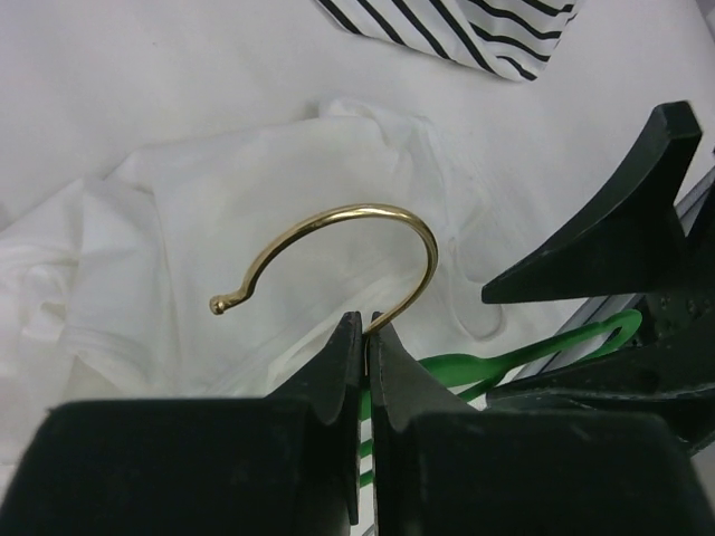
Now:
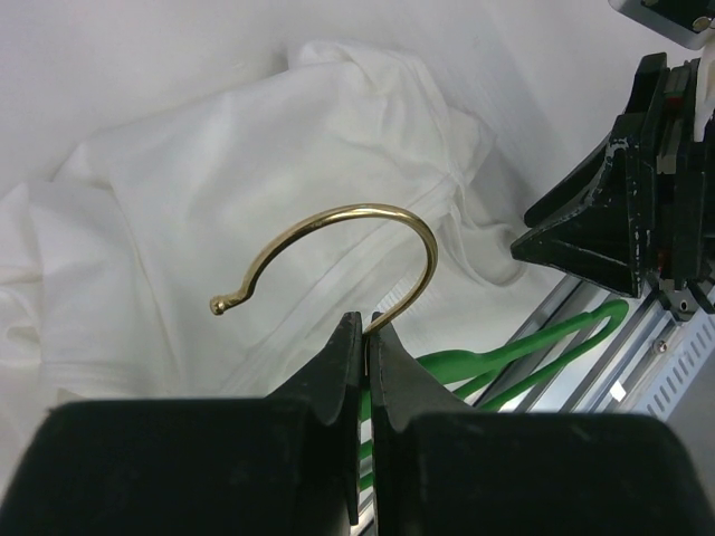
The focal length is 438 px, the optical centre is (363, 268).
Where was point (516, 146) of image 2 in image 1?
[510, 211]
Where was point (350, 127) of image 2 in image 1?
[363, 174]
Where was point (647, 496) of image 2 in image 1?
on the gripper
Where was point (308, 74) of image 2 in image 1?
[334, 123]
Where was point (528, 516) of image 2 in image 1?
on the gripper
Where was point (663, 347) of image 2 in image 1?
hidden
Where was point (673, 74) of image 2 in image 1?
moved
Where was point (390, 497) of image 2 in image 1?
on the gripper
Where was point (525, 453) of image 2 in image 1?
on the gripper
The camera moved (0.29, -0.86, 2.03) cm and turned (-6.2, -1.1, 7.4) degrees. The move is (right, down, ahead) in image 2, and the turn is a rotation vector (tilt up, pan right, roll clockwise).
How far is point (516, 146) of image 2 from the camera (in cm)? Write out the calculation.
In image 1: (510, 211)
Lens distortion: small
Corrected for the turn = (510, 211) rotated by (6.2, 1.1, -7.4) degrees = (511, 142)
Disparity in x = 511 - 516 = -5 px, too small to triangulate
Depth ≈ 30.9 cm
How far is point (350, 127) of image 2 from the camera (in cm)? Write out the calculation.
In image 1: (363, 174)
Lens distortion: small
Corrected for the turn = (363, 174) rotated by (6.2, 1.1, -7.4) degrees = (356, 123)
Disparity in x = 356 - 350 = 6 px, too small to triangulate
Depth ≈ 22.0 cm
